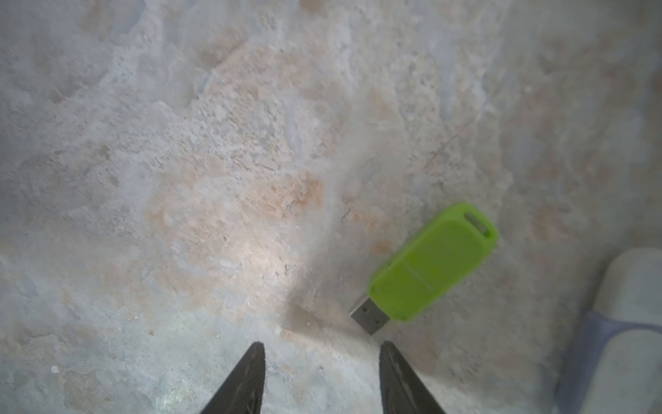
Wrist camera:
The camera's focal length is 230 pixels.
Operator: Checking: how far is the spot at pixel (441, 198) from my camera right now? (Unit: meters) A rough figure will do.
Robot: 0.08 meters
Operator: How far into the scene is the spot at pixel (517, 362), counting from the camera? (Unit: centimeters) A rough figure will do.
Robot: 9 centimeters
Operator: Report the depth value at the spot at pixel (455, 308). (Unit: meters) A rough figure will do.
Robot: 0.09 meters
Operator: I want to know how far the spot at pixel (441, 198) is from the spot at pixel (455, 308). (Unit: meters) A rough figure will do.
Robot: 0.04 meters
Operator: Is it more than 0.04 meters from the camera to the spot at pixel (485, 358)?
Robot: yes
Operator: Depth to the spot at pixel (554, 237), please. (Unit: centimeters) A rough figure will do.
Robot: 7 centimeters
